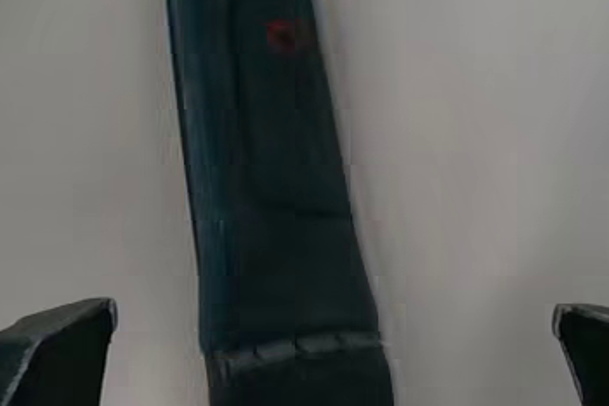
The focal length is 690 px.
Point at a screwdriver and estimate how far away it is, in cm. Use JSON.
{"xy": [288, 325], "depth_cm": 13.5}
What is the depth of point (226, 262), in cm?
13.9
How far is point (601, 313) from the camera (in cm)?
9.3
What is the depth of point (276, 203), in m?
0.144
